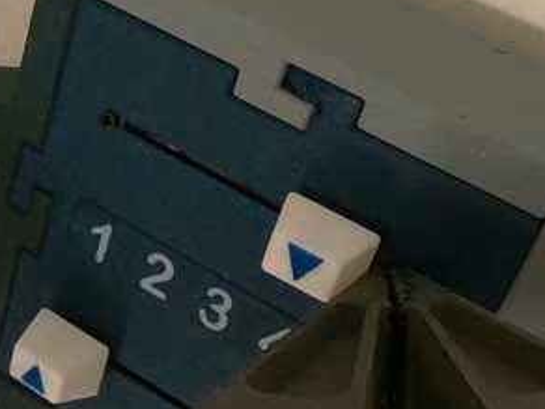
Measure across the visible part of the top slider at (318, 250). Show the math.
Physical size ≈ 1.6 cm
Edge pixels: (298, 290), (337, 214)
Apparent size = √((337 − 298)² + (290 − 214)²) = 85 px
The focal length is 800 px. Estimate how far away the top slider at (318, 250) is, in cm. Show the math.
Distance from the camera = focal length × physical size / apparent size = 800 × 1.6 / 85 = 15.1 cm
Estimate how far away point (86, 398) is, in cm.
18.7
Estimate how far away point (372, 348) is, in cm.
10.3
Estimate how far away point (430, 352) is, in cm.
10.9
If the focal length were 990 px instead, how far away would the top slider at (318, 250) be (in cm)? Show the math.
Distance from the camera = focal length × physical size / apparent size = 990 × 1.6 / 85 = 18.6 cm
